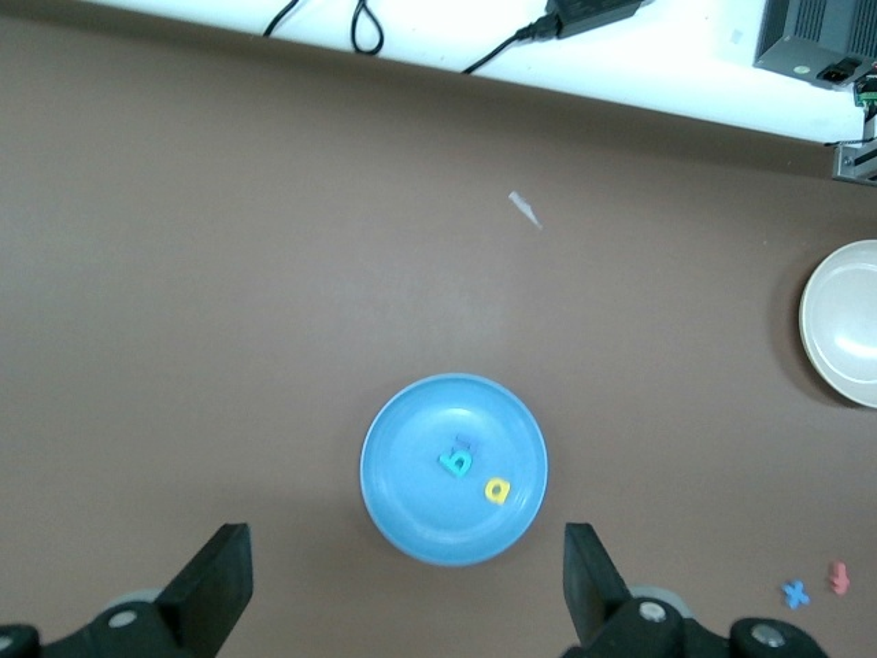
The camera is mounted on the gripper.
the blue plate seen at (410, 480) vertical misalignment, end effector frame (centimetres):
down 13.0
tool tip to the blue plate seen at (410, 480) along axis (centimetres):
39.9
